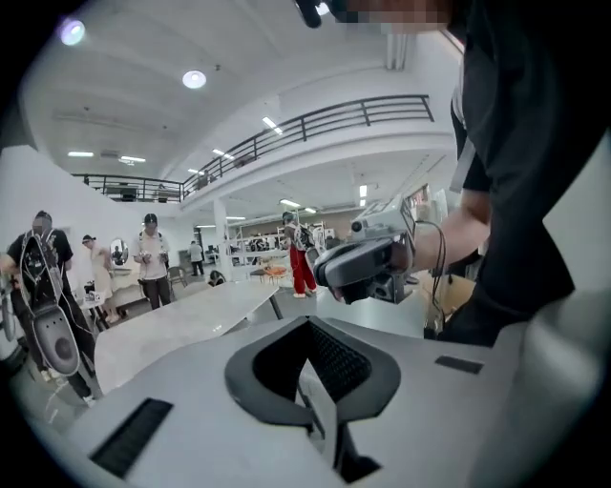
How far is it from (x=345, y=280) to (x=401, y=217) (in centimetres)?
12.3

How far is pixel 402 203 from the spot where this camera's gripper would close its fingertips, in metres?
0.202

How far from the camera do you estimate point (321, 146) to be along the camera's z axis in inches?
92.34

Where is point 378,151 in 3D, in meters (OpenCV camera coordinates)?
(1.267, -1.640, 2.105)

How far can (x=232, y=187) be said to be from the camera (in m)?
3.375

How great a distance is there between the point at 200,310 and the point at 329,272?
39.17 inches

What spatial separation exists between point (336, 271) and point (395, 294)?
11.6 cm

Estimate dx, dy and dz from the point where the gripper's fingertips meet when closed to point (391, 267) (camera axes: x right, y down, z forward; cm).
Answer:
(10.7, -2.3, 6.5)

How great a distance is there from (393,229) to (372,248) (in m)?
0.063

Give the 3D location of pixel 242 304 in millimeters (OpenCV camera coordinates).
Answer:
(-397, 380, 827)

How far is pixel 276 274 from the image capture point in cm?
240.0

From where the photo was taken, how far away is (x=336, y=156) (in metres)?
2.367

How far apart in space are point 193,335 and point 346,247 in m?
0.766

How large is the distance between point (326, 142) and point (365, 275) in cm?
289.0

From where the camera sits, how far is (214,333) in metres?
0.534

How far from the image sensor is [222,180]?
131.32 inches

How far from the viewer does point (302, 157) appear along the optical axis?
258.6 cm

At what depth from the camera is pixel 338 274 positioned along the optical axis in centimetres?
14.8

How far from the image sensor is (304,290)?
8.796ft

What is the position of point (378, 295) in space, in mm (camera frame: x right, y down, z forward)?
(110, 78, 198)
